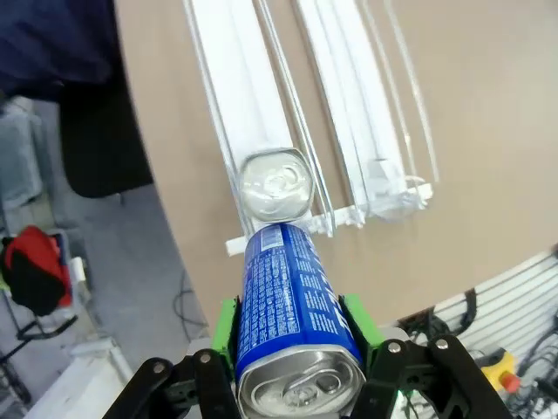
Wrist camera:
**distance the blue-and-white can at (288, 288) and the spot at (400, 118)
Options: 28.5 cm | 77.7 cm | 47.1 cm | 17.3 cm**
28.5 cm

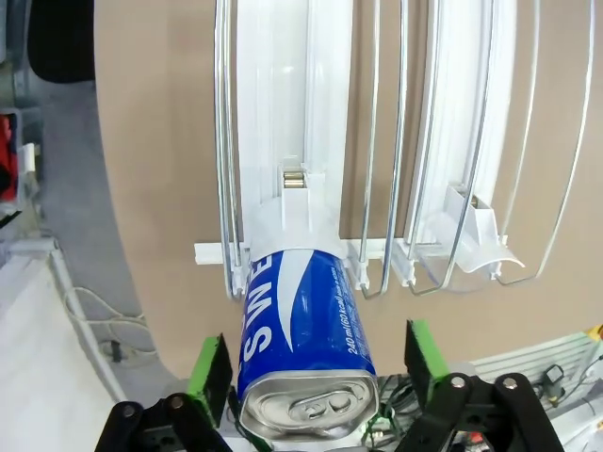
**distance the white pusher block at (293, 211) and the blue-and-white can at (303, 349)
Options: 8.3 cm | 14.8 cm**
8.3 cm

